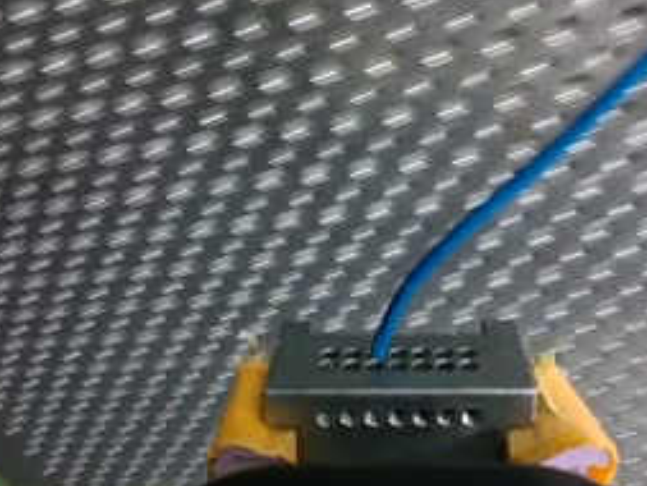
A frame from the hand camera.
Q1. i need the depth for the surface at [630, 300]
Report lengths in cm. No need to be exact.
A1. 30 cm

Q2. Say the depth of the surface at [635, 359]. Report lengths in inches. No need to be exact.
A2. 13 in

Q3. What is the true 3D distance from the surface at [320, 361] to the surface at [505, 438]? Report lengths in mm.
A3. 32 mm

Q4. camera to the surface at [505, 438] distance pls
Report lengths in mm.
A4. 117 mm

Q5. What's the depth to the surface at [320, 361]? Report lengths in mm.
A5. 124 mm

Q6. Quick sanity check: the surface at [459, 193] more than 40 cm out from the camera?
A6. No

